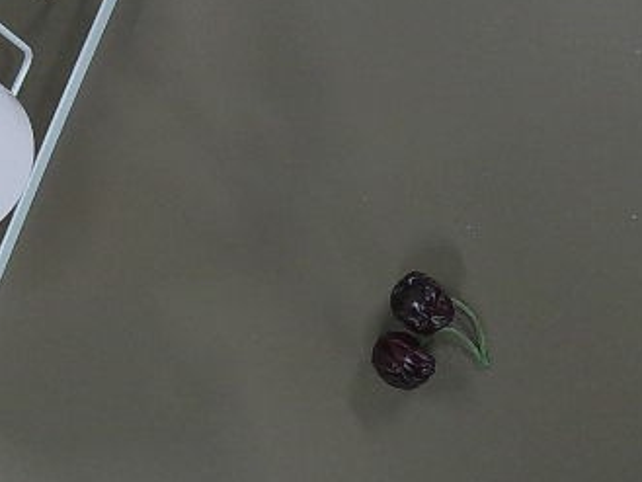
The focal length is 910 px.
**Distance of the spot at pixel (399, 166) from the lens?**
The camera is 42.1 cm from the spot at pixel (399, 166).

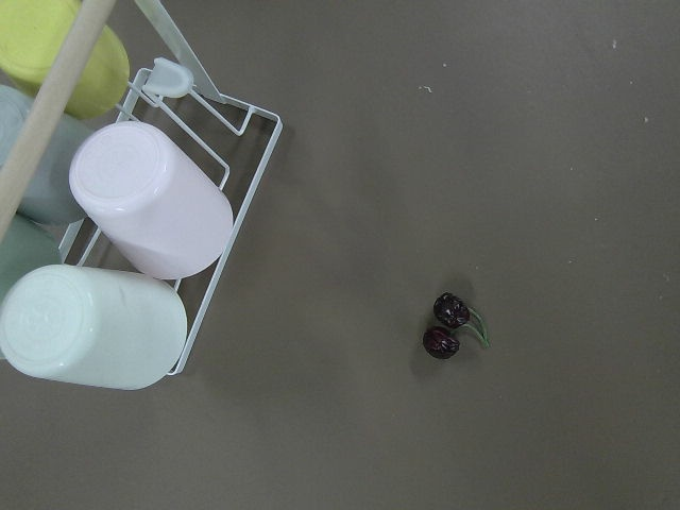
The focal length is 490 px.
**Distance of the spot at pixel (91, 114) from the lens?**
The camera is 34.0 cm from the spot at pixel (91, 114).

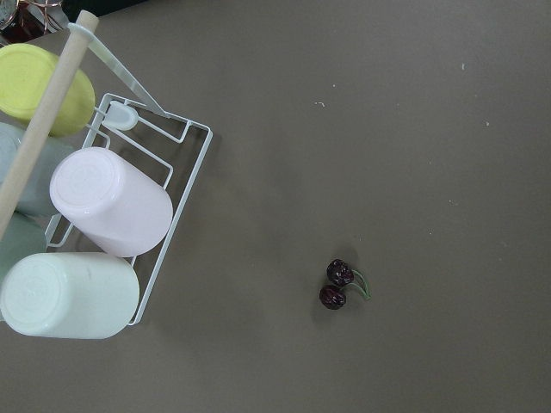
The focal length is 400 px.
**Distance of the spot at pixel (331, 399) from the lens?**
The camera is 40.4 cm from the spot at pixel (331, 399).

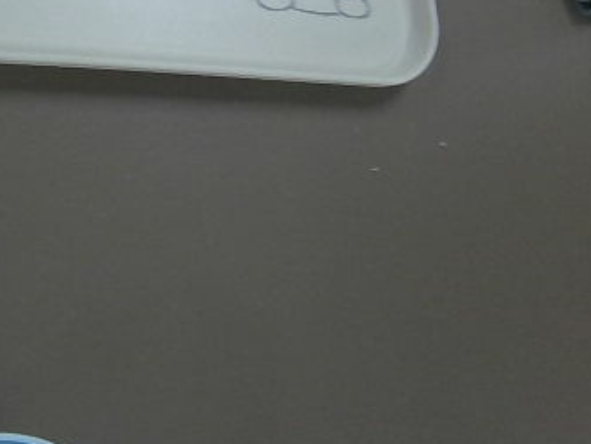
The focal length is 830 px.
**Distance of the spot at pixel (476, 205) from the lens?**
The camera is 40.3 cm from the spot at pixel (476, 205).

